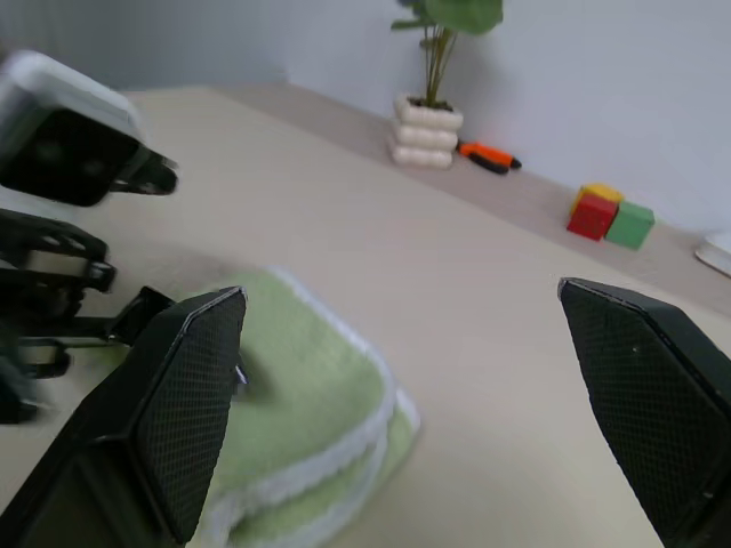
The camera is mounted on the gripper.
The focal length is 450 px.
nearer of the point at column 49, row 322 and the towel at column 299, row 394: the point at column 49, row 322
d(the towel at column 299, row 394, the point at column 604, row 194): 46.8 cm
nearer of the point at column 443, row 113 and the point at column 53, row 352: the point at column 53, row 352
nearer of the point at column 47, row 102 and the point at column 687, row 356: the point at column 687, row 356
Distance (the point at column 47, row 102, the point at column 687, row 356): 18.9 cm
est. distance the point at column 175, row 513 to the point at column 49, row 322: 14.0 cm
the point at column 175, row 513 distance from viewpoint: 6.5 cm
